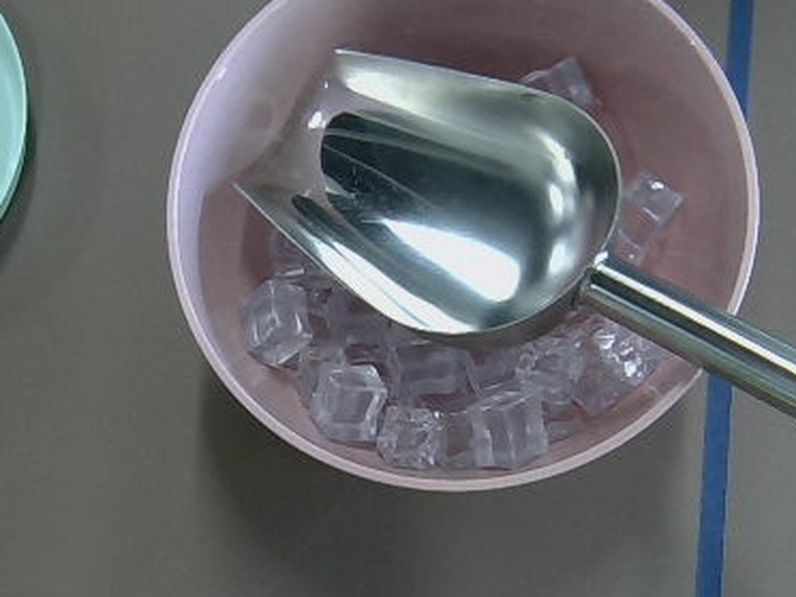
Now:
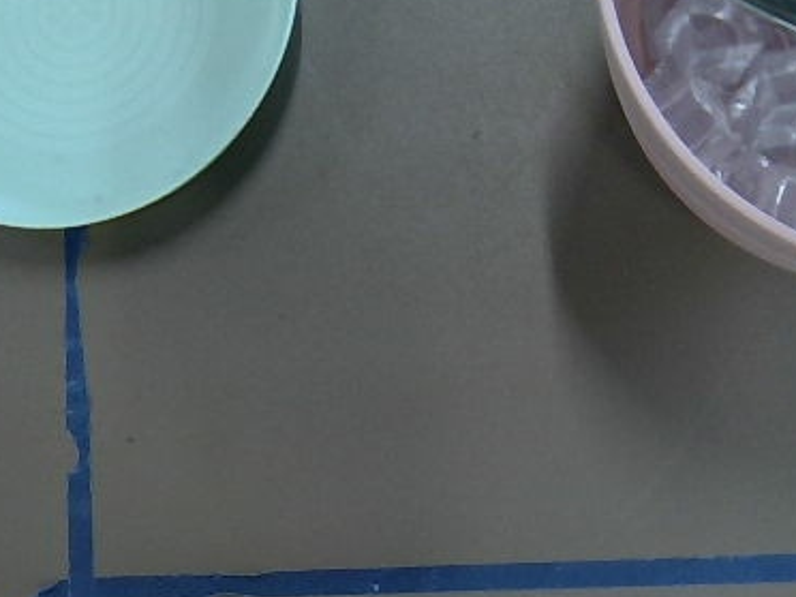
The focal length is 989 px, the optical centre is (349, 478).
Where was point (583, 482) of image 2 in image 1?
[196, 595]
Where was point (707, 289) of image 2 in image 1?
hidden
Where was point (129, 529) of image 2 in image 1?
out of view
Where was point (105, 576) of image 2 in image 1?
out of view
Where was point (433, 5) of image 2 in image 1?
[142, 182]
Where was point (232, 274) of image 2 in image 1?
out of view
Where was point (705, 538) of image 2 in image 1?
out of view
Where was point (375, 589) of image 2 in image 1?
out of view
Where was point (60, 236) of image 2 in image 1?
out of view
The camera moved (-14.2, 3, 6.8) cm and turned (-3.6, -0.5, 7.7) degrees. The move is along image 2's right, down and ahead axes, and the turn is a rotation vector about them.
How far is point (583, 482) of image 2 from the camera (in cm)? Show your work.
Match in image 1: (196, 595)
Lens distortion: small
Corrected for the turn = (196, 595) rotated by (3.6, 0.5, -7.7) degrees = (218, 551)
Disparity in x = 218 - 583 = -365 px
Pixels from centre = 218 - 349 = -131 px
Depth = (focal length * move right - pixels from centre * move ahead) / disparity = (989 * (-14.2) - (-131) * 6.8) / (-365) = (-14043.8 - (-890.8)) / (-365) = -13153 / (-365) = 36.0 cm
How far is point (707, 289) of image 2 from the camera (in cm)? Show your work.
Match in image 1: hidden, so can't triangulate
Depth by eye ~ 36.0 cm
